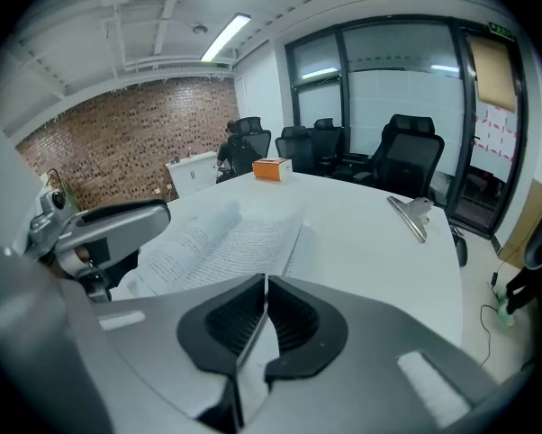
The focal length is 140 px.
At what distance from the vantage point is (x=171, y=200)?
91.18 inches

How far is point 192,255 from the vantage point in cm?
19.8

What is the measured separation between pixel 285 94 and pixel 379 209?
2.439 meters

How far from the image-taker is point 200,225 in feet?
0.749

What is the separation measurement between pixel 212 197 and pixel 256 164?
9.32 inches

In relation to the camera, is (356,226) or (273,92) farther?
(273,92)

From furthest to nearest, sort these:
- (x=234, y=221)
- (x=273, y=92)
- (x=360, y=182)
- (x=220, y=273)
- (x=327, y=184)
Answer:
(x=273, y=92) → (x=360, y=182) → (x=327, y=184) → (x=234, y=221) → (x=220, y=273)

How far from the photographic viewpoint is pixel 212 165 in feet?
7.477

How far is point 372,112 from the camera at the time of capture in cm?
122.9

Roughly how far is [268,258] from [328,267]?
0.089 meters

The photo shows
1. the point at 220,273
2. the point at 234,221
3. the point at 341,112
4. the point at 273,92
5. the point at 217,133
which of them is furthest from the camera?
the point at 217,133

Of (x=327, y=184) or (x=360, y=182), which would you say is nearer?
(x=327, y=184)

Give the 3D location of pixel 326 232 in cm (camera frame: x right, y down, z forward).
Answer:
(10.3, 3.0, 24.3)

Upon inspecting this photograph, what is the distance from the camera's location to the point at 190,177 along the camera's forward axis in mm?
2086

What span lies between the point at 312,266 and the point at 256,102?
9.640ft

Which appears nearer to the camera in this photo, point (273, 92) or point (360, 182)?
point (360, 182)

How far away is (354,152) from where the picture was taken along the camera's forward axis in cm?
169.8

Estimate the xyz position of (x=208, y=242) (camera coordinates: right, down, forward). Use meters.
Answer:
(-0.111, 0.047, 0.228)

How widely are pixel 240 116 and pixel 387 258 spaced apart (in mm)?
3400

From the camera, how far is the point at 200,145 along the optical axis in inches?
90.82

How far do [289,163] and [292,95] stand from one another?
223.3 cm

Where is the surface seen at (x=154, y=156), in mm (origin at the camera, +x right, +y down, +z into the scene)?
(-2074, -1048, 1809)

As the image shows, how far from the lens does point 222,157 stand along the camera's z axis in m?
1.411
